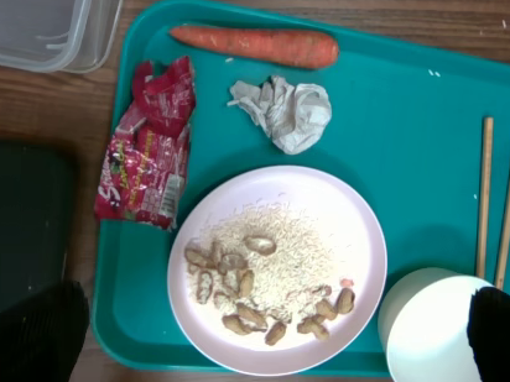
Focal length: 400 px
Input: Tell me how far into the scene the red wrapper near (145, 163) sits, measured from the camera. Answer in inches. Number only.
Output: 11.8
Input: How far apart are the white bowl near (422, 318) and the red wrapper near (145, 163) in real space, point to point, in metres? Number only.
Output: 0.295
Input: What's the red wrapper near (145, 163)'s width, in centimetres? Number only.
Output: 5.4
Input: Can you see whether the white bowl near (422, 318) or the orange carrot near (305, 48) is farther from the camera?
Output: white bowl
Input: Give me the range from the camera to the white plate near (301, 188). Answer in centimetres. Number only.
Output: 33.9
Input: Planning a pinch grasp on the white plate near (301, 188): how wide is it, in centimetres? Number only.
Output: 18.6
